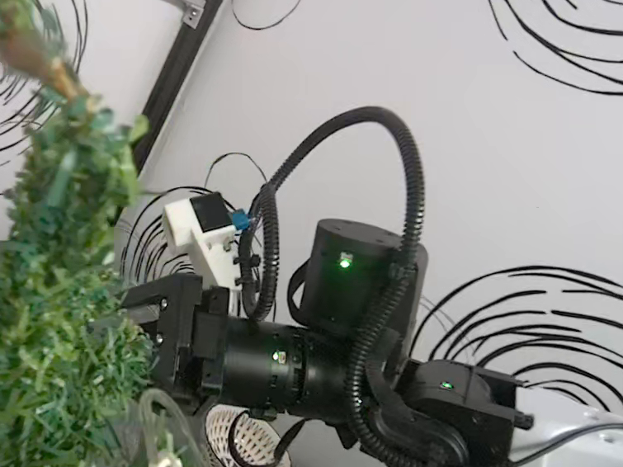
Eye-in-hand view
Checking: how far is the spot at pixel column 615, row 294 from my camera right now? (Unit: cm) 66.1 centimeters
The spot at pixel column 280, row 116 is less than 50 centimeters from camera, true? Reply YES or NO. NO
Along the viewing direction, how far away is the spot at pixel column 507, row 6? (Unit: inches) 27.0 inches
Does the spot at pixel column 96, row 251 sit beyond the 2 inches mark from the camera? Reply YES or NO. YES
